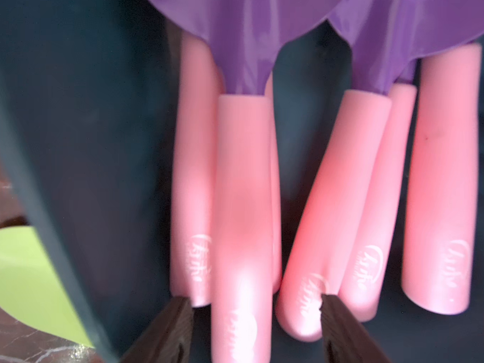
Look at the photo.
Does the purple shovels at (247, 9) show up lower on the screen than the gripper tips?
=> No.
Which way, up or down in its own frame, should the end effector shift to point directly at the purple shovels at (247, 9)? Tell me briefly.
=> Move the gripper up.
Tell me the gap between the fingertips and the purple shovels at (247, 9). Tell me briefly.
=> Looks like 0.099 m.
